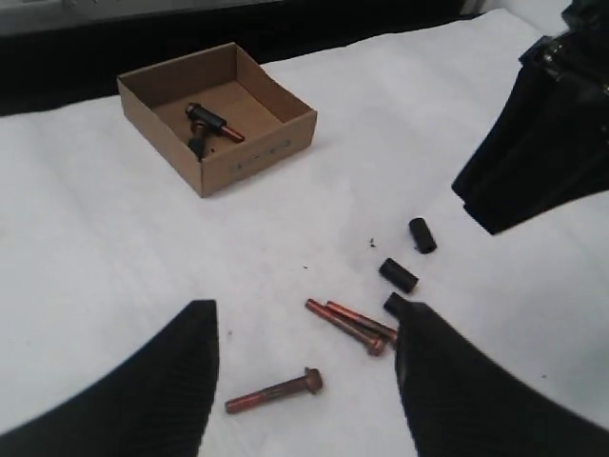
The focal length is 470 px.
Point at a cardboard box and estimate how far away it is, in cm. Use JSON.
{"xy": [252, 162], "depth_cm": 48.0}
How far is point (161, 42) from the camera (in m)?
0.578
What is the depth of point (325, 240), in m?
0.453
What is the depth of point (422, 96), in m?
0.636
